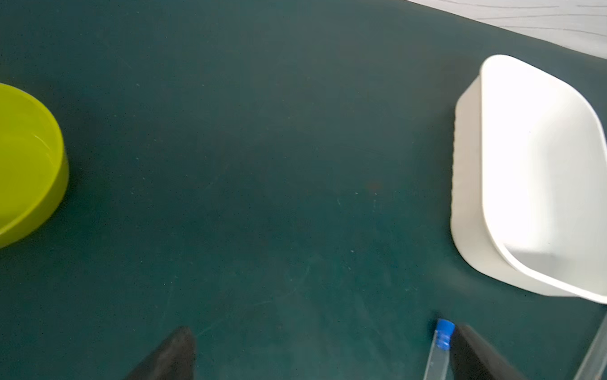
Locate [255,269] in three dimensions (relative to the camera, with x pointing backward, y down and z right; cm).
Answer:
(-25.9, 6.1, -4.0)

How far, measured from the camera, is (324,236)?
0.282 m

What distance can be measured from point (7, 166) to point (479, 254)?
398 millimetres

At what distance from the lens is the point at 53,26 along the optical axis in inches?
11.73

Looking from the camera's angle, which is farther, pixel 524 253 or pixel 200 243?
pixel 524 253

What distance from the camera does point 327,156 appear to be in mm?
313

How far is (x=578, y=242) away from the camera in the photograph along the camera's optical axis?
31.4 cm

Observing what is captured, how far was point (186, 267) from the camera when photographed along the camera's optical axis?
24.9cm

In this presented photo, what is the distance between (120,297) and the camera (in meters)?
0.234

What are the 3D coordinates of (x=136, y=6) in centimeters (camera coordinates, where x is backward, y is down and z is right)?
(-32.6, -18.4, -17.8)

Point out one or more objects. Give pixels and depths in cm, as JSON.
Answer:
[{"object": "lime bowl", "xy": [49, 195], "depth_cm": 21.2}]

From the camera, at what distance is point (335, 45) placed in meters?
0.372

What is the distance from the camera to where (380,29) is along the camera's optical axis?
401 mm

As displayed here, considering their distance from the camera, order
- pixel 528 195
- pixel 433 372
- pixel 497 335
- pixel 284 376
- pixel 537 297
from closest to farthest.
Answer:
1. pixel 284 376
2. pixel 433 372
3. pixel 497 335
4. pixel 537 297
5. pixel 528 195

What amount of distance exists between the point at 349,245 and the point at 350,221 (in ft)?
0.073

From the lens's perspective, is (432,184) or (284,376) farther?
(432,184)

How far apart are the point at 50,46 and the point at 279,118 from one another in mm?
218

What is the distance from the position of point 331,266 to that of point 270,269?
0.054 m
